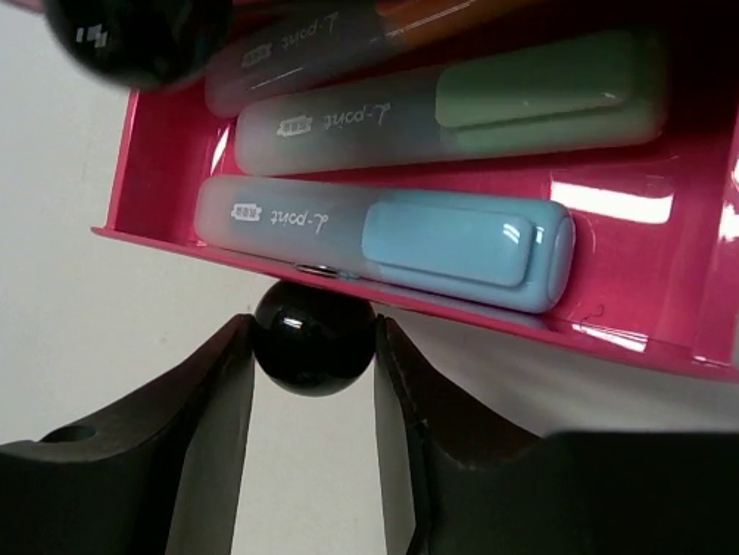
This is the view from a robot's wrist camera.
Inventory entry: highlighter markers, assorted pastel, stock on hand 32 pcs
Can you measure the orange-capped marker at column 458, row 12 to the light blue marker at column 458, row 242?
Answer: ~0.049 m
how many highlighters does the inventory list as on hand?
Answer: 32 pcs
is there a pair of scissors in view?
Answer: No, there are no scissors in view.
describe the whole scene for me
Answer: A bright pink drawer-like container holds markers with blue, green and orange caps and frosted grey barrels. Two dark gripper fingers are on either side of a round black knob on its edge, and another black ball shape is blurred at the top left. The surface behind is plain and off-white.
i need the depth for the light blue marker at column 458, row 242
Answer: ~0.124 m
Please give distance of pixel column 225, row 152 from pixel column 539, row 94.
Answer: ~0.113 m
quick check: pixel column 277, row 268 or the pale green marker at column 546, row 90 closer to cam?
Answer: the pale green marker at column 546, row 90
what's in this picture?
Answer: A dark gripper is closed around a shiny black knob on a pink drawer or tray holding several highlighter-style markers.
